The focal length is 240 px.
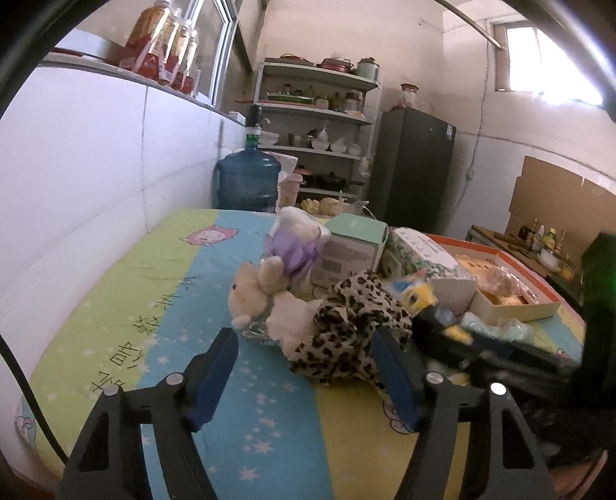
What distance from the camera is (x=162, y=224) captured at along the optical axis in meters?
0.375

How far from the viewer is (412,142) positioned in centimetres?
159.5

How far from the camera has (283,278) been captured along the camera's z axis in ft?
0.585

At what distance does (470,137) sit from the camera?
153.5 cm

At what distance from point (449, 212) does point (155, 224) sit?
2.339 metres

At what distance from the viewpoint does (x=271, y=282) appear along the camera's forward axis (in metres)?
0.176

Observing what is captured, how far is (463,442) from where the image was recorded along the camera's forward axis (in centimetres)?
10.8

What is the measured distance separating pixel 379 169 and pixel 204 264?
2.091 metres

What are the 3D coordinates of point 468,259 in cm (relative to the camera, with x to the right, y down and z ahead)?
(34.4, -2.1, 41.5)

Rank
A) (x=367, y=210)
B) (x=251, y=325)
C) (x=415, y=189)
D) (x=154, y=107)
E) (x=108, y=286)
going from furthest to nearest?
(x=415, y=189) > (x=367, y=210) > (x=154, y=107) > (x=108, y=286) > (x=251, y=325)

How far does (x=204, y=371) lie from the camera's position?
0.075m

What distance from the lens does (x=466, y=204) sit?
171.9 cm

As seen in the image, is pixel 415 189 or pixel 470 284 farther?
pixel 415 189

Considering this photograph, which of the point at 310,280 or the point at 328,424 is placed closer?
the point at 328,424

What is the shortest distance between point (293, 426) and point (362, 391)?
5.7 cm

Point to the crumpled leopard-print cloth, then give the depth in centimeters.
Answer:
[354, 327], 13.7 centimeters

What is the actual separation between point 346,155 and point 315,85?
2.641 feet

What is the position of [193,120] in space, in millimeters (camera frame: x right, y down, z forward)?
(-304, -402, 493)
